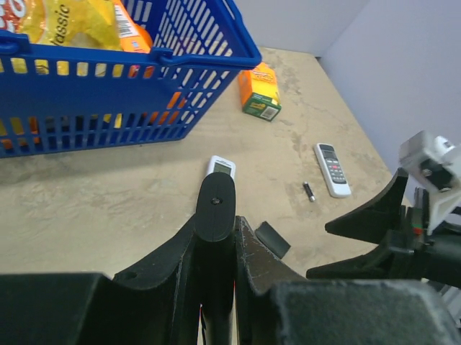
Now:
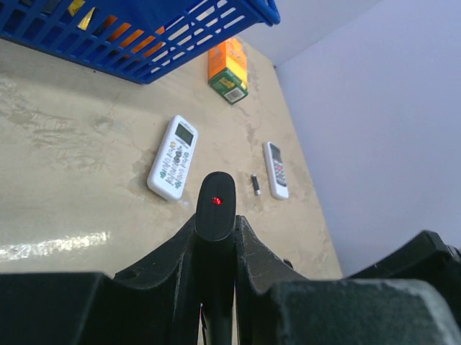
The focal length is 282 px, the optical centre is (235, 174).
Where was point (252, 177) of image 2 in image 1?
[304, 185]
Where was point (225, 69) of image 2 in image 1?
[252, 94]
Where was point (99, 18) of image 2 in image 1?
[125, 117]
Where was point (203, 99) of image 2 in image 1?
[239, 128]
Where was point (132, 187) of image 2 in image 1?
hidden
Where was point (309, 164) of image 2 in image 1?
[379, 147]
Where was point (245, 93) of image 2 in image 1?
[278, 108]
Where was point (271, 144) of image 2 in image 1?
[322, 145]
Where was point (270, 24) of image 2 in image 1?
[251, 68]
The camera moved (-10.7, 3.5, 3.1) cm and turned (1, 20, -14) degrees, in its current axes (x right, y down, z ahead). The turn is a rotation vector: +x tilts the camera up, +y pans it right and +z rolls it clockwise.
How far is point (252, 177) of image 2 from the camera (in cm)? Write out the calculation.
In image 1: (304, 185)
Lens distortion: small
With the camera's turn undone = (304, 185) rotated by (-1, -20, 14) degrees = (200, 194)
Shift in x = 200 − 252 = -52 px
Pixels from centre = 200 − 235 = -35 px
Depth = (focal length × move right − pixels from centre × move ahead) ÷ shift = (282 × (-10.7) − (-35) × 3.1) ÷ (-52) = (-3017.4 − (-108.5)) ÷ (-52) = -2908.9 ÷ (-52) = 55.9 cm
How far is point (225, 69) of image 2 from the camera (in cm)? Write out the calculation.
In image 1: (252, 94)
Lens distortion: small
With the camera's turn undone = (252, 94) rotated by (-1, -20, 14) degrees = (172, 91)
Shift in x = 172 − 225 = -53 px
Pixels from centre = 172 − 235 = -63 px
Depth = (focal length × move right − pixels from centre × move ahead) ÷ shift = (282 × (-10.7) − (-63) × 3.1) ÷ (-53) = (-3017.4 − (-195.3)) ÷ (-53) = -2822.1 ÷ (-53) = 53.2 cm
